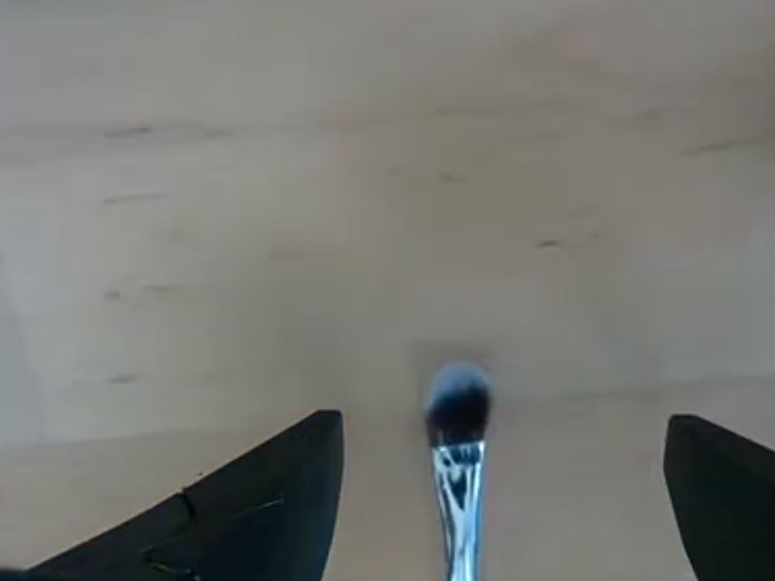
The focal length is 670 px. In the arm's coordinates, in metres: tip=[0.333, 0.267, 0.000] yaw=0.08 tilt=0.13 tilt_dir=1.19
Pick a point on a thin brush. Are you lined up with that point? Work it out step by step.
Thin brush: pixel (459, 387)
Where the gripper would land: (498, 431)
Error right in the image ≈ -0.006 m
Error up in the image ≈ 0.009 m
Image right, in the arm's axes = (cos(yaw), sin(yaw)) = (cos(0.08), sin(0.08)) = (0.997, 0.080)
Image up, in the arm's axes = (-sin(yaw), cos(yaw)) = (-0.080, 0.997)
Move = error right × image right + error up × image up = -0.006 × (0.997, 0.080) + 0.009 × (-0.080, 0.997) = (-0.007, 0.008) m
Target = tip + move = (0.333, 0.267) + (-0.007, 0.008) = (0.326, 0.275) m
Length of the move = √((-0.007)² + 0.008²) = 0.011 m
Lined up (within 0.02 m)? 0.011 < 0.02, so yes
